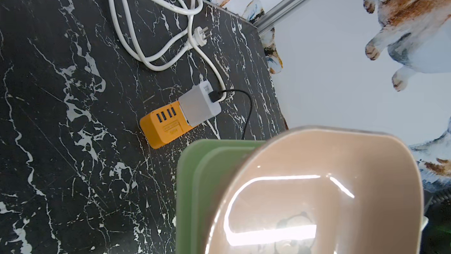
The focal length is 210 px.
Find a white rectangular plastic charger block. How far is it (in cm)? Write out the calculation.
Location: (200, 109)
Edge pixels: (191, 89), (207, 119)
Apparent size = √((207 − 191)² + (119 − 89)²) = 34 px
Actual size ≈ 4.9 cm
Distance from the camera = focal length × actual size / apparent size = 210 × 4.9 / 34 = 30.3 cm
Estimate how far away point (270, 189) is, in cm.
13.8
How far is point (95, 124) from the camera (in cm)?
27.5
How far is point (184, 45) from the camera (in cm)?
41.7
